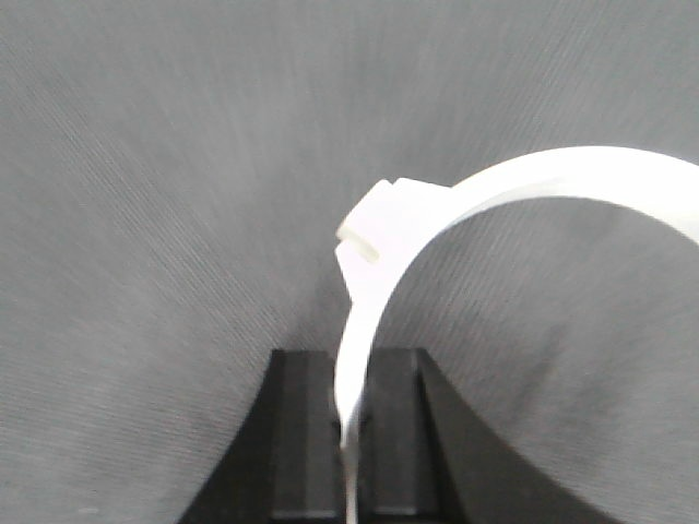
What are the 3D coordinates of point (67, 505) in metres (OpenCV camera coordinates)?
(-0.084, 0.079, 0.164)

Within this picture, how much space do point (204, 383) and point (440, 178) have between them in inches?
4.32

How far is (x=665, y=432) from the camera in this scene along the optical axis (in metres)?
0.188

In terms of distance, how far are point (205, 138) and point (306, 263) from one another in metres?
0.059

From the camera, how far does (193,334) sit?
7.07 inches

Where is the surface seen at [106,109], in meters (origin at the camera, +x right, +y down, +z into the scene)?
(-0.086, -0.048, 0.194)

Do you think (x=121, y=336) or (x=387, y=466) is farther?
(x=121, y=336)

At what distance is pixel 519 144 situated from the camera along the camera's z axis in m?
0.208

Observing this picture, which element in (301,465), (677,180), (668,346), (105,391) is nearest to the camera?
(301,465)

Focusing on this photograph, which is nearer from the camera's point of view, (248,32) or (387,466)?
(387,466)

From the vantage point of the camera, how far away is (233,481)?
0.257ft

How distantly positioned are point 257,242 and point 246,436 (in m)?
0.106

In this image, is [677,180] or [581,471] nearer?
[677,180]

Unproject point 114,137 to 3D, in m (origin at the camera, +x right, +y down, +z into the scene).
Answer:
(-0.082, -0.038, 0.193)

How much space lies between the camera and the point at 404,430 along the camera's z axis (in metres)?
0.092

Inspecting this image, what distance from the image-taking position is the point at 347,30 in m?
0.212

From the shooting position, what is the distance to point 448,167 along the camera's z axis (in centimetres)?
20.3

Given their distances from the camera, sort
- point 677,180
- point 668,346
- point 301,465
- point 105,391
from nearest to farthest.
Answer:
point 301,465 < point 677,180 < point 105,391 < point 668,346

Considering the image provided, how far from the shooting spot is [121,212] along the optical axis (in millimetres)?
187

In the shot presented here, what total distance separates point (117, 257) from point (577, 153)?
0.144m

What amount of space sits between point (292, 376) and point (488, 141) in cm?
13.8

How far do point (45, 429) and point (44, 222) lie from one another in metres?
0.067

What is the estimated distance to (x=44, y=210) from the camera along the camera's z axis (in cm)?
18.4
